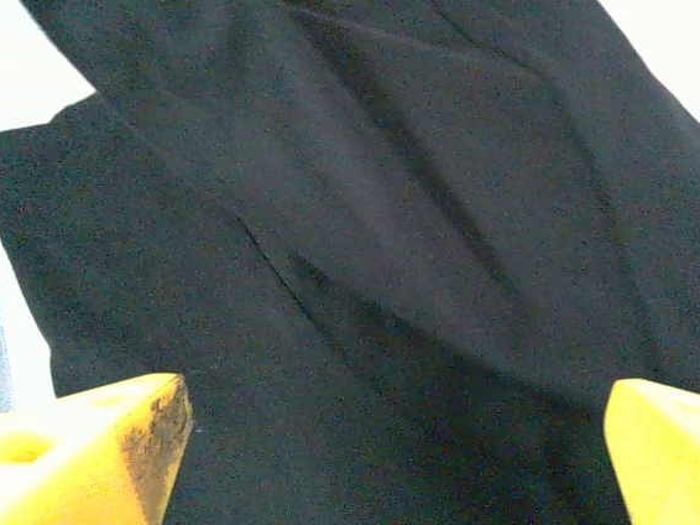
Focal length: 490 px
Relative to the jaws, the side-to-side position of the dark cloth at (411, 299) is 0.5 cm to the right.
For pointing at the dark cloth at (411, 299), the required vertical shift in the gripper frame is down.
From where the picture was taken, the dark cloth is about 18.4 cm away.
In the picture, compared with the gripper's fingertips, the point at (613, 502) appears lower.
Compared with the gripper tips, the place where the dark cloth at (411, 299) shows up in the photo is higher.
